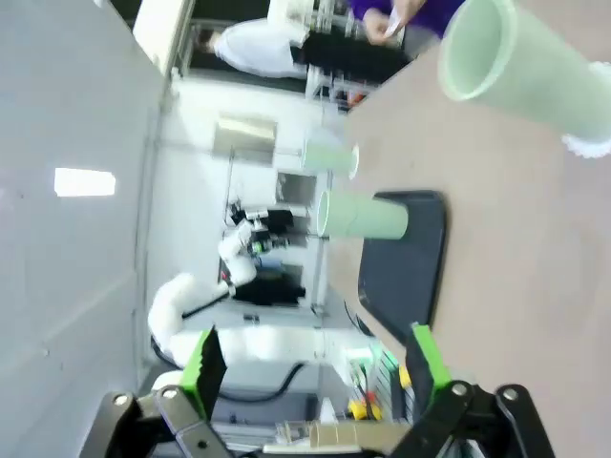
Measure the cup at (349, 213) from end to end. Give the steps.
Physical size ≈ 17.1 cm
Edges: (317, 212), (408, 216)
Size in the image = sqrt((408 - 317)^2 + (216 - 212)^2) = 91 px
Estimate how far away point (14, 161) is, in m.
1.552
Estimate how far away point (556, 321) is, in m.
0.267
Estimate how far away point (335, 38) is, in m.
2.165
